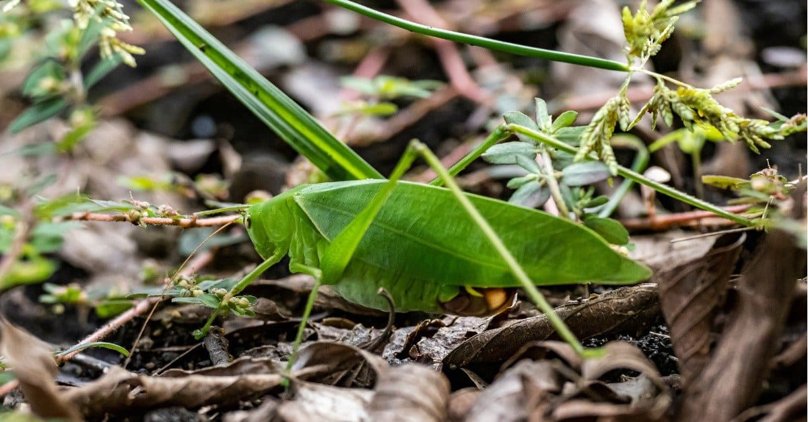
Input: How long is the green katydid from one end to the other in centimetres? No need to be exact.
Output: 5
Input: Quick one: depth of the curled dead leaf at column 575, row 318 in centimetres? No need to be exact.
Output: 11
